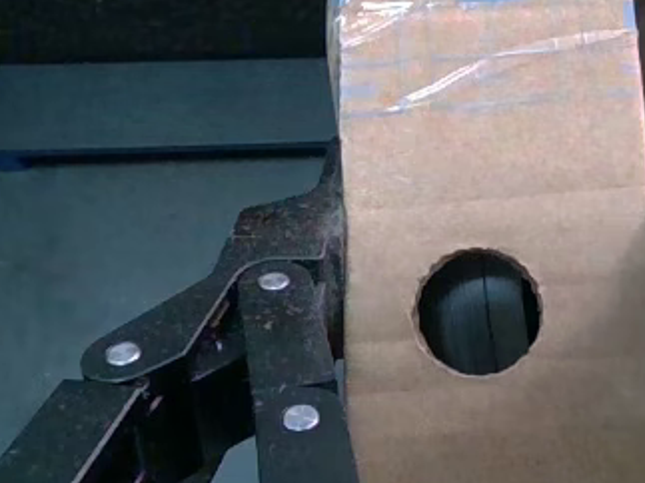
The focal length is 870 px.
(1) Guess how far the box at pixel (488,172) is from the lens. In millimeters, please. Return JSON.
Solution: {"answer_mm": 135}
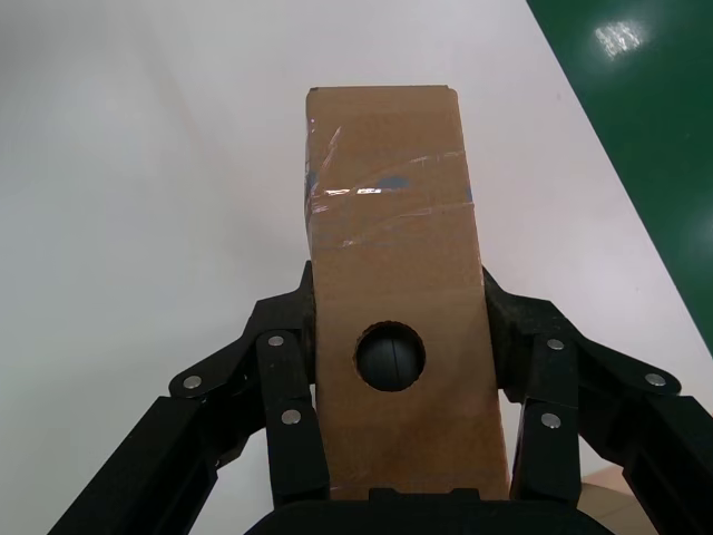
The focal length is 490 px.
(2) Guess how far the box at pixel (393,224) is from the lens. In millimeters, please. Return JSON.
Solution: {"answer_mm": 143}
